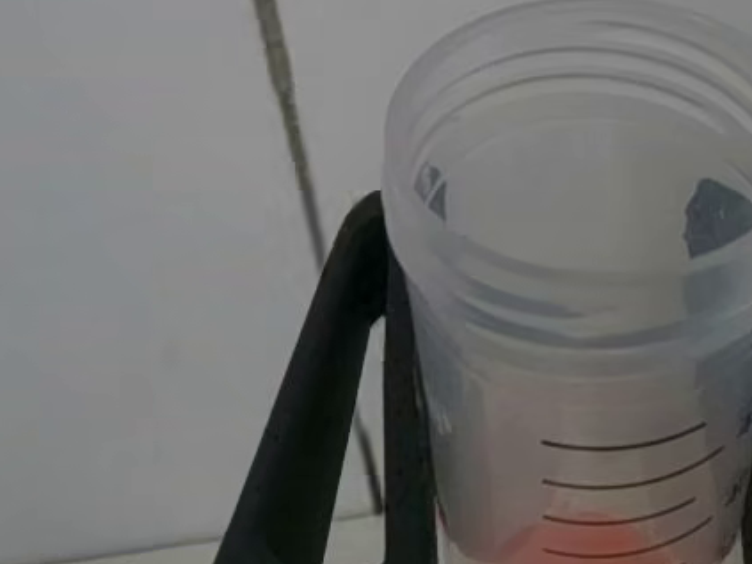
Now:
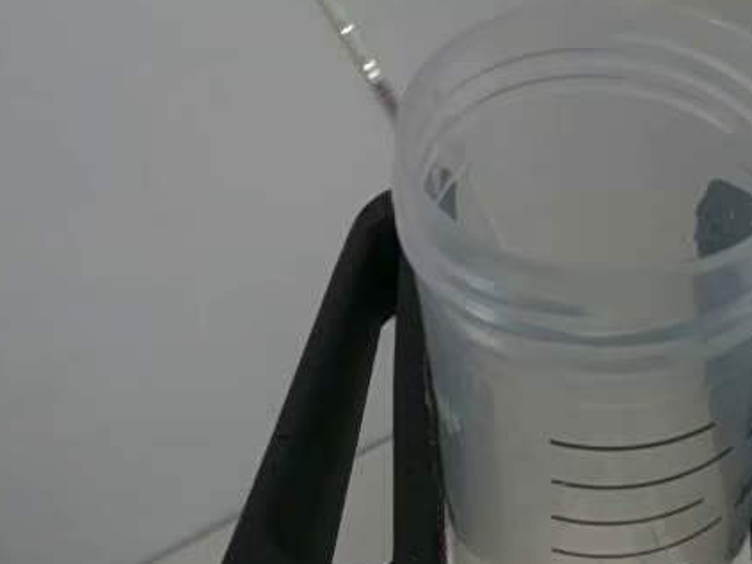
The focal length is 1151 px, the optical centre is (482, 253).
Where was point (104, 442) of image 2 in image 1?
out of view
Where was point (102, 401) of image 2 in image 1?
out of view
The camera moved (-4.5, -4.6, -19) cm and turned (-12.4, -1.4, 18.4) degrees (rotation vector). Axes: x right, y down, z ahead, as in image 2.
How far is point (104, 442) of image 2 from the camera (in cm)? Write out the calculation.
Same point in image 1: out of view, so can't triangulate
Estimated depth ≈ 50.3 cm
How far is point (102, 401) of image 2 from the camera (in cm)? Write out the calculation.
Same point in image 1: out of view, so can't triangulate
Estimated depth ≈ 48.2 cm
